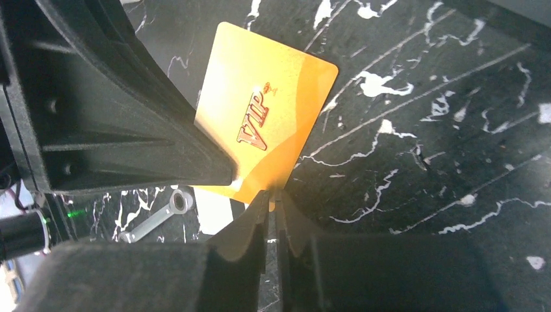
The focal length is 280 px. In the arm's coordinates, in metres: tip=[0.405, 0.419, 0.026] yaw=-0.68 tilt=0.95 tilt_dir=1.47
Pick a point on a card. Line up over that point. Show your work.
Card: pixel (268, 82)
Going straight down, the gripper lands at: (280, 192)
Error right in the picture ~ 0.003 m
Error up in the picture ~ 0.057 m
Picture right, in the arm's axes = (cos(yaw), sin(yaw)) = (cos(-0.68), sin(-0.68)) = (0.778, -0.629)
Picture up, in the arm's axes = (-sin(yaw), cos(yaw)) = (0.629, 0.778)
Move = error right * picture right + error up * picture up = 0.003 * (0.778, -0.629) + 0.057 * (0.629, 0.778) = (0.038, 0.042) m
Goal = tip + move = (0.405, 0.419) + (0.038, 0.042) = (0.443, 0.461) m
Distance to move = sqrt(0.038**2 + 0.042**2) = 0.057 m
Already lined up (within 0.02 m)? 0.057 >= 0.02, so no
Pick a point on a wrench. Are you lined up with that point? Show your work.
Wrench: pixel (180, 201)
Going straight down, the gripper lands at: (280, 192)
Error right in the picture ~ -0.090 m
Error up in the picture ~ -0.020 m
Picture right, in the arm's axes = (cos(yaw), sin(yaw)) = (cos(-0.68), sin(-0.68)) = (0.778, -0.629)
Picture up, in the arm's axes = (-sin(yaw), cos(yaw)) = (0.629, 0.778)
Move = error right * picture right + error up * picture up = -0.090 * (0.778, -0.629) + (-0.020) * (0.629, 0.778) = (-0.083, 0.041) m
Goal = tip + move = (0.405, 0.419) + (-0.083, 0.041) = (0.322, 0.460) m
Distance to move = sqrt((-0.083)**2 + 0.041**2) = 0.093 m
Lined up (within 0.02 m)? 0.093 >= 0.02, so no
